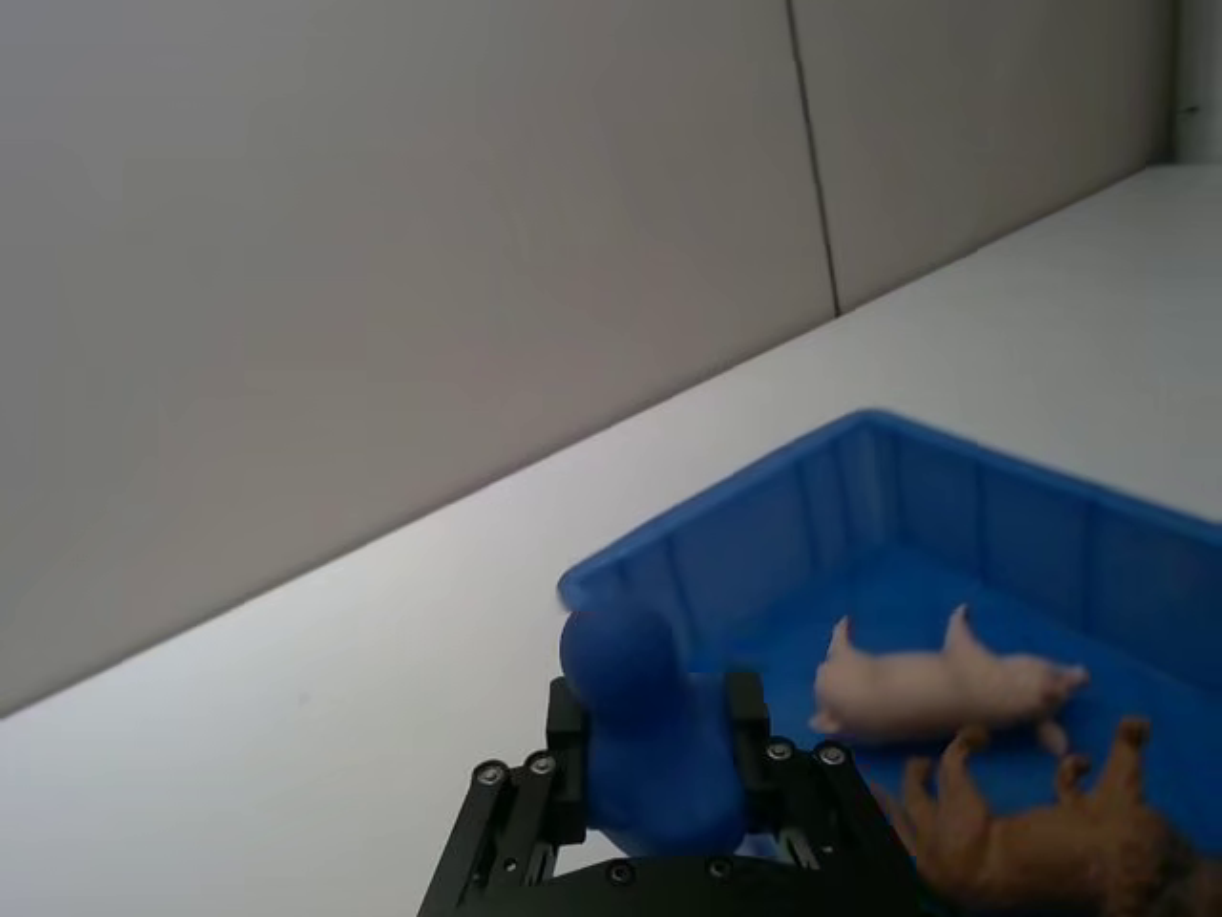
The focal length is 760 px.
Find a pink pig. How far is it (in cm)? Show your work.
Location: (892, 696)
Edge pixels: (820, 667), (1081, 685)
Apparent span = sqrt((1081 - 820)^2 + (685 - 667)^2) = 262 px
Actual span ≈ 8.8 cm
Distance = focal length * actual span / apparent span = 760 * 8.8 / 262 = 25.5 cm
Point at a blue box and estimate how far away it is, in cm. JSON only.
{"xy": [884, 520], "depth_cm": 36.9}
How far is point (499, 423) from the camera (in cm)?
56.7
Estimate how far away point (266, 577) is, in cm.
52.5
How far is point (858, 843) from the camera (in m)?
0.140
